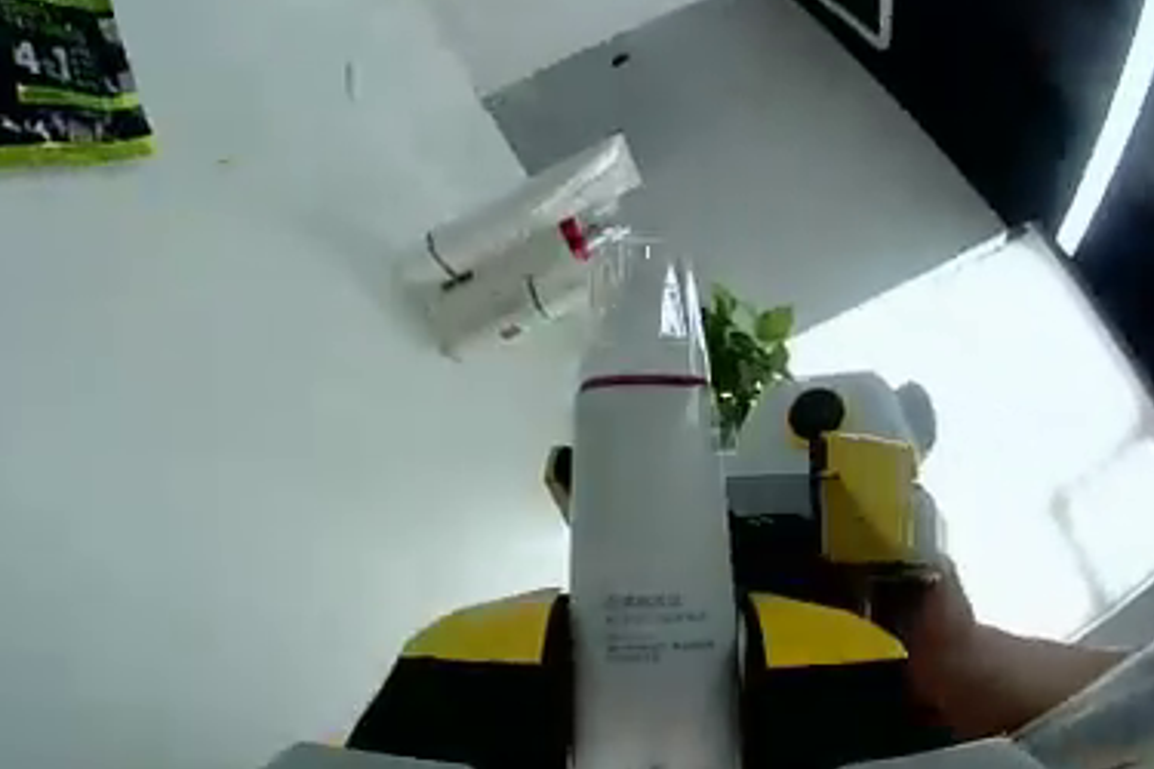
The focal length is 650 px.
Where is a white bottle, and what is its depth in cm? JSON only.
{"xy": [657, 742], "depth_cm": 8.1}
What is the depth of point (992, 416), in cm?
241.2
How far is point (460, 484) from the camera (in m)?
0.387
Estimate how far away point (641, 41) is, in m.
3.655
